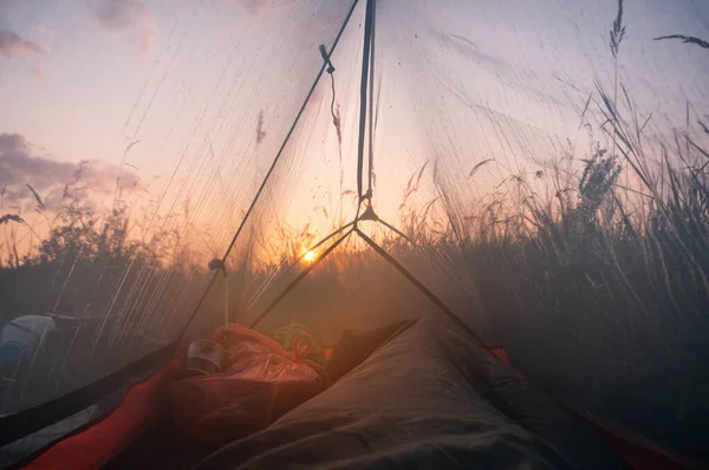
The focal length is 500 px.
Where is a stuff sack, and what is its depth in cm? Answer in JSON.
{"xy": [242, 384], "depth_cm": 114.2}
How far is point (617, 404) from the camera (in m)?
1.09
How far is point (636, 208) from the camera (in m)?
0.98
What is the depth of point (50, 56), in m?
0.81
